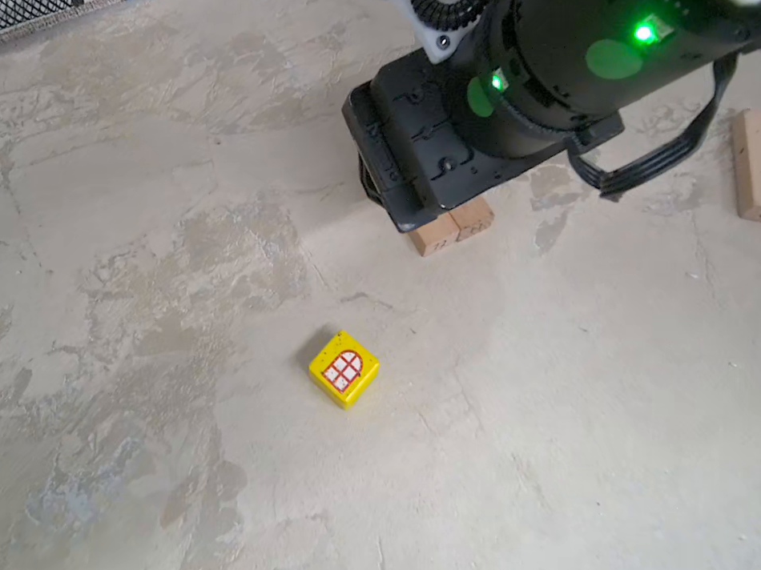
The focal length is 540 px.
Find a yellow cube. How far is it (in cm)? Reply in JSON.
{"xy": [341, 368], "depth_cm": 29.6}
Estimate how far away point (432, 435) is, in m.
0.297
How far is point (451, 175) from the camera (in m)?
0.233
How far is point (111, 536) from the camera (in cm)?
28.4
